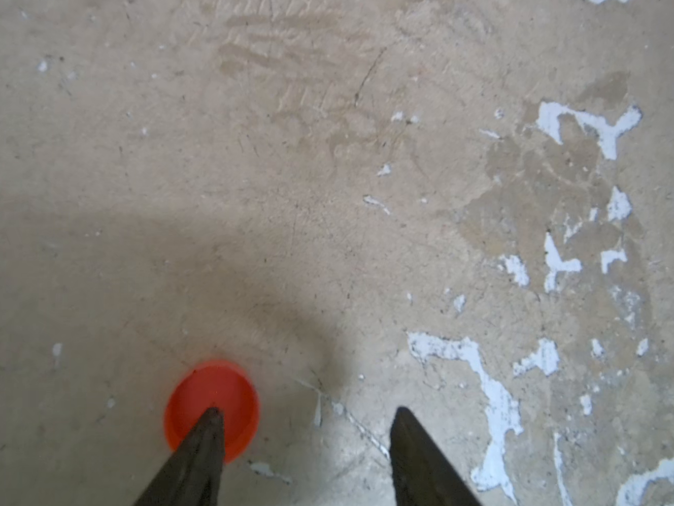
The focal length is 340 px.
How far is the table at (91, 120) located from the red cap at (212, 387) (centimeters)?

8.2

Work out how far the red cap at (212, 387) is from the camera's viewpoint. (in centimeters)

10.0

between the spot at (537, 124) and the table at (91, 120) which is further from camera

spot at (537, 124)

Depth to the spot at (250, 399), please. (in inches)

4.1

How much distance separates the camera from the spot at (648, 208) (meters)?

0.169

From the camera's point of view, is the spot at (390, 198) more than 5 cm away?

yes

